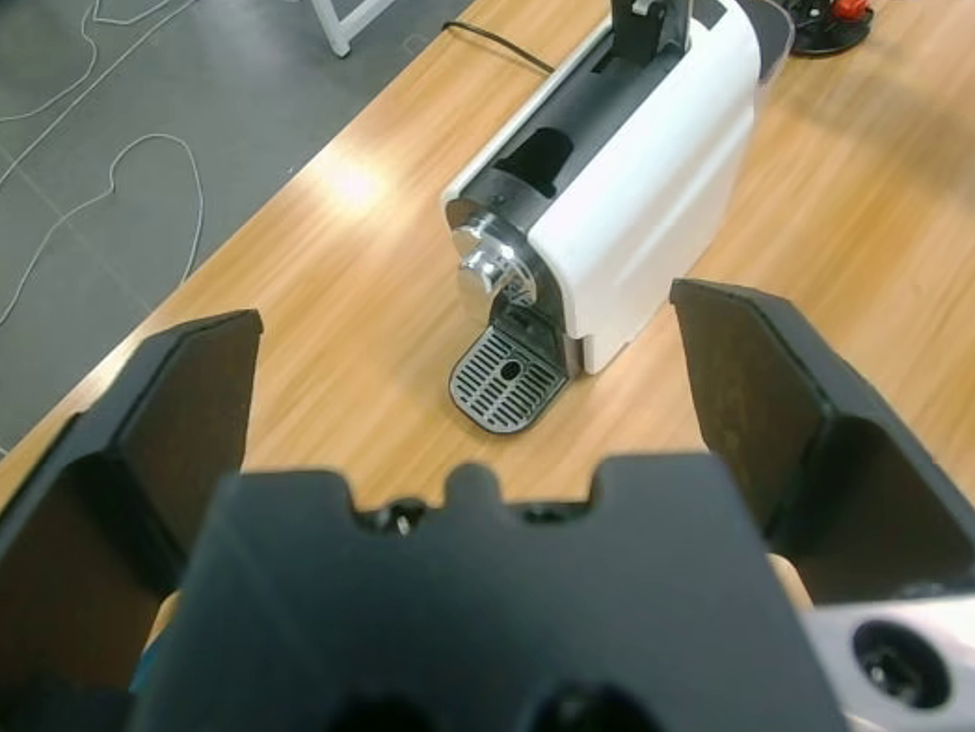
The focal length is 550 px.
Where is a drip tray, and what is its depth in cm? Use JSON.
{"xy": [503, 384], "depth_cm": 45.6}
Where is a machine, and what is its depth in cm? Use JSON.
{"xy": [594, 198], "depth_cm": 29.0}
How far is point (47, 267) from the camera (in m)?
1.76
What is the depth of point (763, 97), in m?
0.37
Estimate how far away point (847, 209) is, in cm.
47.9
